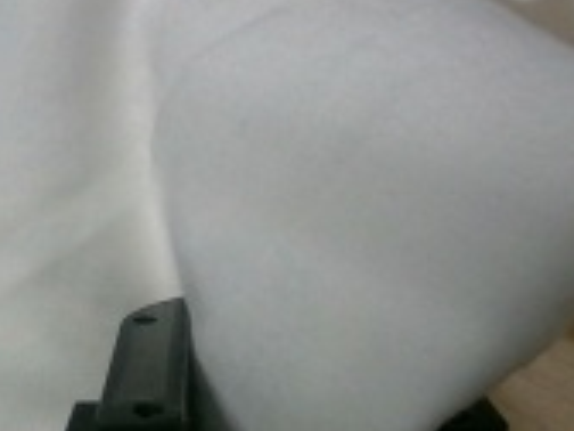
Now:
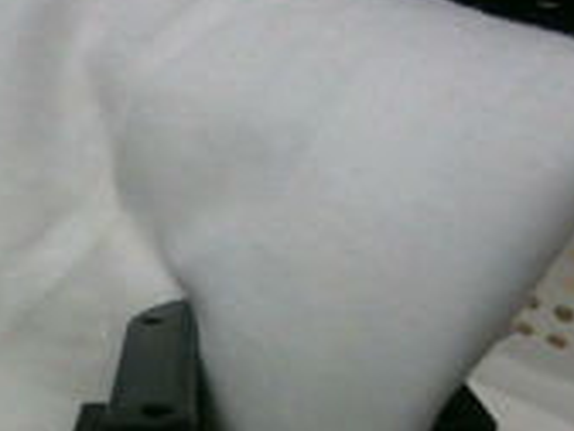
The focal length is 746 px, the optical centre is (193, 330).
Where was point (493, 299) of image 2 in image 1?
moved
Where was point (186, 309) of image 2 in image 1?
moved
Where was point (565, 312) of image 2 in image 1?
out of view
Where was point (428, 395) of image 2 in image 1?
moved
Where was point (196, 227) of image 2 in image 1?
moved
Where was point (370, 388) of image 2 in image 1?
moved
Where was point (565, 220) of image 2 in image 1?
moved
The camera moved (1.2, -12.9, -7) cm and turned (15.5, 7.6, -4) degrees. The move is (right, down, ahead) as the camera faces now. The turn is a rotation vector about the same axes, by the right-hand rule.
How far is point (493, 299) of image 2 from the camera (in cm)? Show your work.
Match in image 1: it moved, so can't triangulate
Depth ≈ 7.2 cm
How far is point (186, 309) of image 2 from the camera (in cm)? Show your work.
Match in image 1: it moved, so can't triangulate
Depth ≈ 9.6 cm
